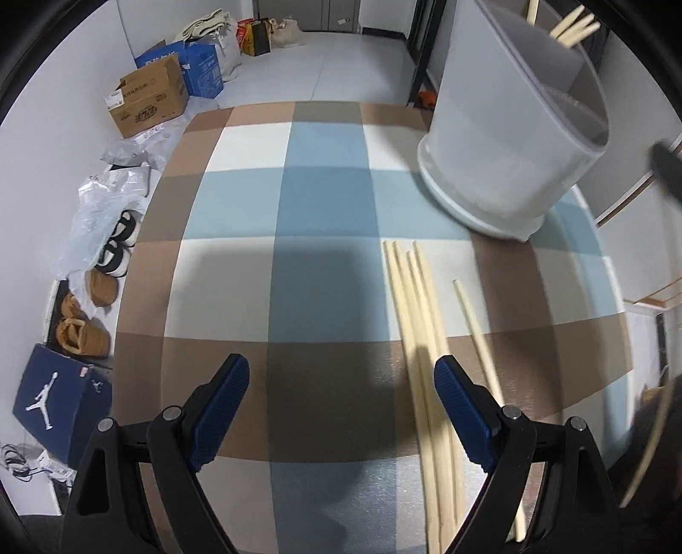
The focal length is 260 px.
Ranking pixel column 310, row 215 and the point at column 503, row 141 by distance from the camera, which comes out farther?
Pixel column 310, row 215
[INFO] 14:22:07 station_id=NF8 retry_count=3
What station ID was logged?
The logged station ID is NF8.
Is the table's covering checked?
Yes, it has a checked pattern.
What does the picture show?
A two-fingered gripper is above a table with a checked cloth, pale sticks and a whitish container, with boxes and shoes on the floor beyond.
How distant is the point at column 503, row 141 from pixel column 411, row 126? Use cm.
Around 13.7cm
